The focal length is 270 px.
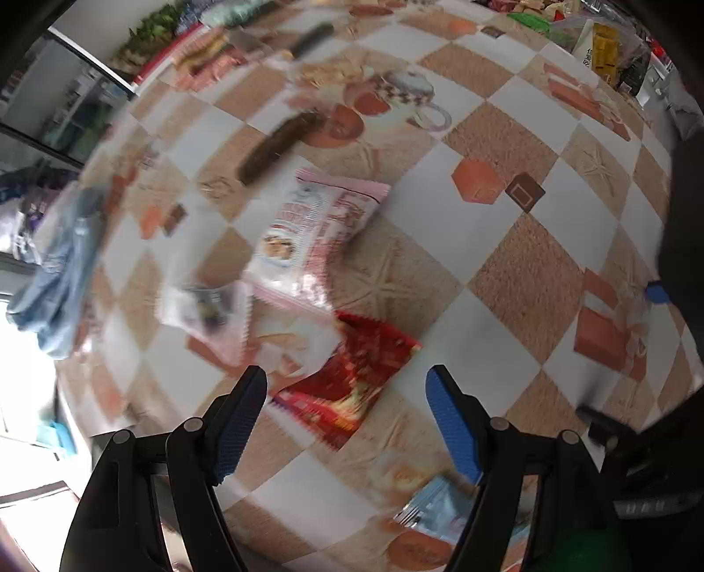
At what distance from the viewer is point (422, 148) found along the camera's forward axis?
0.518 ft

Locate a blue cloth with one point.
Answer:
(57, 272)

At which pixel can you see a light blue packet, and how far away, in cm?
(435,505), 13.0 cm

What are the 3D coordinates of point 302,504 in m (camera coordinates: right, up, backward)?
(-0.031, -0.147, -0.153)

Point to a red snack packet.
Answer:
(352,378)

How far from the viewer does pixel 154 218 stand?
0.646 ft

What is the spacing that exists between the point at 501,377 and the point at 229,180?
235mm

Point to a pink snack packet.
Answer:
(313, 233)

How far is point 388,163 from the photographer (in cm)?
16.1

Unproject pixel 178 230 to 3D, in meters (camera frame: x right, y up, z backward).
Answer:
(-0.140, 0.058, -0.189)

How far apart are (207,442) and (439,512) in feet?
0.504

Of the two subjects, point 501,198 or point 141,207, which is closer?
point 501,198

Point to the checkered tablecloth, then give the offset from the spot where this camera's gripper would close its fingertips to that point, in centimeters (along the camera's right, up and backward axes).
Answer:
[519,282], offset (10.5, 4.5, -0.9)

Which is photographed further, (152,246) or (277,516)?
(152,246)

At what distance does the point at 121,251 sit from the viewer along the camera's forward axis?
20.4 cm

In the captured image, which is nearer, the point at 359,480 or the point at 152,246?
the point at 359,480

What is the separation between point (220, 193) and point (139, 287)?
4.62 inches

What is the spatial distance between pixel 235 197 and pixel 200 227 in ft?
0.122

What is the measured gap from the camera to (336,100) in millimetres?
173

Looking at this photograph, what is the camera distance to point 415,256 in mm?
154

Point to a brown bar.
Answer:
(282, 145)

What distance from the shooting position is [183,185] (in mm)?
193

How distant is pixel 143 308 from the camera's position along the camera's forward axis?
0.192 metres
